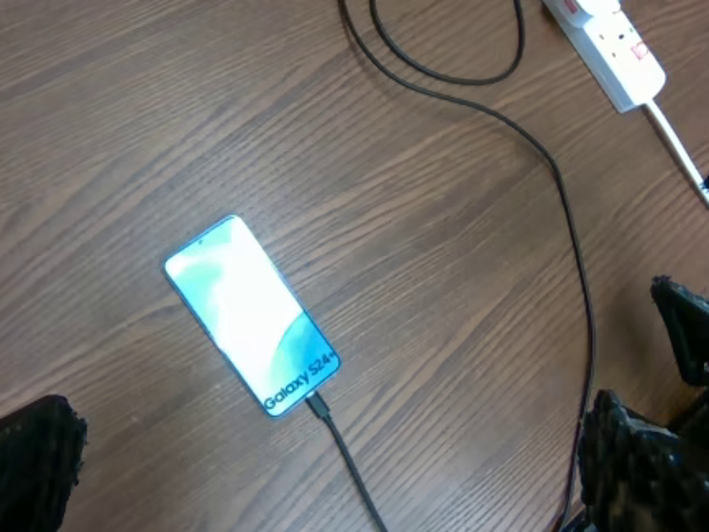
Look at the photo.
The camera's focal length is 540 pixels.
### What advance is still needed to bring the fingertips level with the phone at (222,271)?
31.3 centimeters

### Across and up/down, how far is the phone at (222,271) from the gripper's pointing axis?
Left by 9.6 centimeters, then down by 14.7 centimeters

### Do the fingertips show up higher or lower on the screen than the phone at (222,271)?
Lower

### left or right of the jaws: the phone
Left

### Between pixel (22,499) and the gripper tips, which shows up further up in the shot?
The gripper tips

